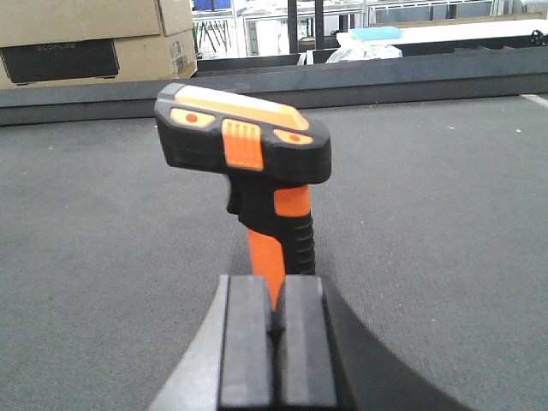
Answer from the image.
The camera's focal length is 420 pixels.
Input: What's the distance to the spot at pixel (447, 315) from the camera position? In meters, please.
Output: Approximately 0.324 meters.
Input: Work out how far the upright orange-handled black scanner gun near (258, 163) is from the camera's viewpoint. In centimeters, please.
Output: Approximately 23.7 centimeters.
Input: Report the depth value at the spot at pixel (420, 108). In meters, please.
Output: Approximately 0.808 meters.
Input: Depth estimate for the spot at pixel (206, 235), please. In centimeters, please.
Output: Approximately 46.5 centimeters.
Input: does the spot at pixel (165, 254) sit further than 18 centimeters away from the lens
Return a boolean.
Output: True
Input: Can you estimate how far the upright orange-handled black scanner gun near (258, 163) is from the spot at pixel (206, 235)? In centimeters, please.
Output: Approximately 24.5 centimeters.
